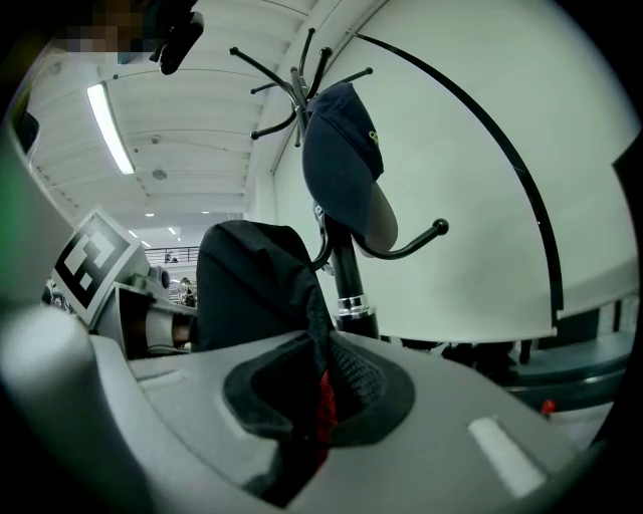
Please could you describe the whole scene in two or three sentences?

The photo looks out over a pale gripper in a large indoor space with a white ceiling and a long bright light. A black coat stand with curved hooks holds a navy cap, and dark fabric is draped in front of the gripper. A square black and white marker is on the left, and a large pale panel fills much of the background on the right.

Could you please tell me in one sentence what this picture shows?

A wide-angle view past a pale gripper shows a black coat stand with a navy cap hanging on it and dark fabric beside it, in a bright indoor space.

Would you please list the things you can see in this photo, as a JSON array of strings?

["coat stand", "navy cap", "dark fabric", "black and white square marker", "ceiling light", "white wall panel", "gripper"]

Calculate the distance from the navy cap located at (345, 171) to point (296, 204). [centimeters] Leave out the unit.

119.4

